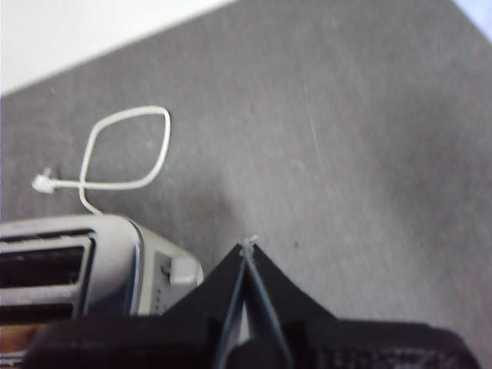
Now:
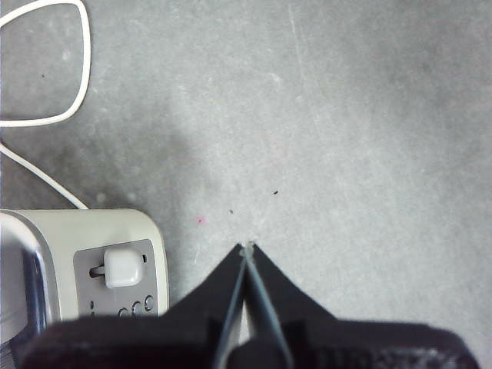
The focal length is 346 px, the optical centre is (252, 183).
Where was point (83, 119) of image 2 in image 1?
[154, 187]
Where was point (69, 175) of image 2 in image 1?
hidden
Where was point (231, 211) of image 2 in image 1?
hidden
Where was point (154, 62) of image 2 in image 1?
[213, 151]
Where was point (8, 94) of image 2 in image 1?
[100, 167]
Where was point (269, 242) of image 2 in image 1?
hidden
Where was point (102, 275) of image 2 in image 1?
[167, 274]
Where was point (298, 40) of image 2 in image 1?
[317, 141]
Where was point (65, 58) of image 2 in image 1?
[148, 145]
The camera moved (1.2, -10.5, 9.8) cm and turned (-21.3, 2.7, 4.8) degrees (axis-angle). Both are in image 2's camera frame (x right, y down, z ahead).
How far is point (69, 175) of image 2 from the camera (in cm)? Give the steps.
In image 1: hidden, so can't triangulate
Estimated depth ~ 41.7 cm
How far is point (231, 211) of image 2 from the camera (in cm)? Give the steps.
In image 1: hidden, so can't triangulate
Estimated depth ~ 37.2 cm
